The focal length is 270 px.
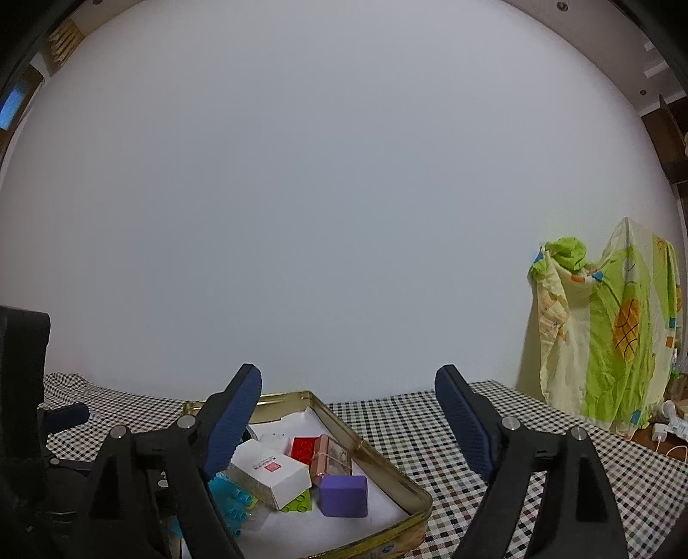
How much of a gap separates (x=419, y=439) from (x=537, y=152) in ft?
2.404

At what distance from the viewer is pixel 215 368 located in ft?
1.390

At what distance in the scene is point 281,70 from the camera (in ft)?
1.286

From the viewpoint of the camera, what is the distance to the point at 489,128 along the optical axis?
47.3cm

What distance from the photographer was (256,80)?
0.387 meters

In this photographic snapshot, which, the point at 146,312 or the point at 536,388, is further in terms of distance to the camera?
the point at 536,388

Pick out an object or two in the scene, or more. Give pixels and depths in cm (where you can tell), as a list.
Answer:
- tin (383, 464): 21.1 cm
- white plug (660, 430)

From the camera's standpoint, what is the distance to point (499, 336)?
0.514 meters

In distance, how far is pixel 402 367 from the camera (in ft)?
1.567

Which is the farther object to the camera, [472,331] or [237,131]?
[472,331]

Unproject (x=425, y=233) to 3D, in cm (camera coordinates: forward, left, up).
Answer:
(47.1, -14.5, 11.3)

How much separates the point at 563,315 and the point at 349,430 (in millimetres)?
514

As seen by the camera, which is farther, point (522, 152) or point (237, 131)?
point (522, 152)

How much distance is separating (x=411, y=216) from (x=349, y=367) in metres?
0.296

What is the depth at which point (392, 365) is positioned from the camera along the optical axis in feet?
1.555

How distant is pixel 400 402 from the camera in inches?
17.59

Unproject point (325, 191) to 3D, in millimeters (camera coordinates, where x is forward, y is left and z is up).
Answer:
(438, 38, 179)

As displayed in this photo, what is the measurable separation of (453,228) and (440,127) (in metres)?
0.227
